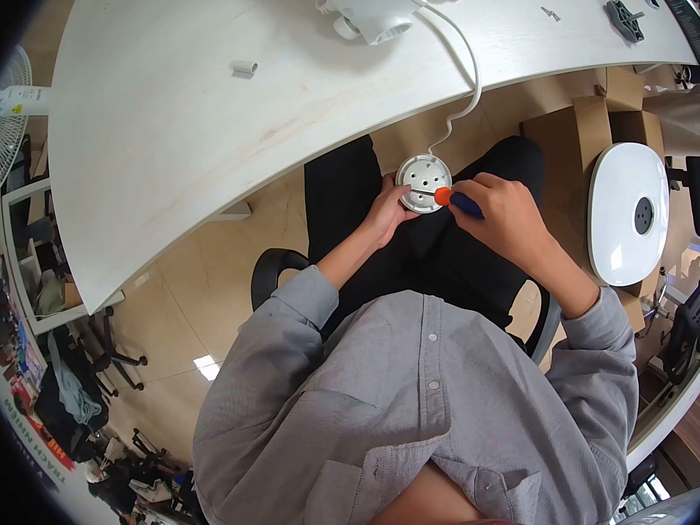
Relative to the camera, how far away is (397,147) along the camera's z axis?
34.07 inches

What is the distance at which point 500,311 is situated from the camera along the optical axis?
0.488 metres

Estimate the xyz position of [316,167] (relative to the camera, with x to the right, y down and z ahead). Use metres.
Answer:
(-0.064, -0.174, 0.472)

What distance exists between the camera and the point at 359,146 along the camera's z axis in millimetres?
472

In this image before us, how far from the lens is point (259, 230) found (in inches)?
39.24

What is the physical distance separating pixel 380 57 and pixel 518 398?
14.06 inches

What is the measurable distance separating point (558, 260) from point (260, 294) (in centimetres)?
45.2

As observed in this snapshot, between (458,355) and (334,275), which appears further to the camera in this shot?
(334,275)

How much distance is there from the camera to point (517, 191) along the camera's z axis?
0.244 metres

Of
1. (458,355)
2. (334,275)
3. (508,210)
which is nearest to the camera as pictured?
(508,210)

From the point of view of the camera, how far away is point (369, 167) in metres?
0.498

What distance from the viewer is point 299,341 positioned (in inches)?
14.45

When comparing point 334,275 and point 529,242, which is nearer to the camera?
point 529,242

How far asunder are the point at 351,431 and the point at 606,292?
1.196 feet

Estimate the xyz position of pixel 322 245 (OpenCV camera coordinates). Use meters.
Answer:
(-0.052, -0.033, 0.518)

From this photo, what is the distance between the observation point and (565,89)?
26.84 inches

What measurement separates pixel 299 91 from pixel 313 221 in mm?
328

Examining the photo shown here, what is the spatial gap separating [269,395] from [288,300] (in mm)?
164

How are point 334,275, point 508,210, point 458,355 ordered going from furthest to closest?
point 334,275
point 458,355
point 508,210

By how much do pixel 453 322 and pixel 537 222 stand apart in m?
0.184

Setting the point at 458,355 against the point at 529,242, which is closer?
the point at 529,242

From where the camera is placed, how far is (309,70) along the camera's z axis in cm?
17.9

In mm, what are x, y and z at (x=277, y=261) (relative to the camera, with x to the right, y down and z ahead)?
(-130, -1, 468)
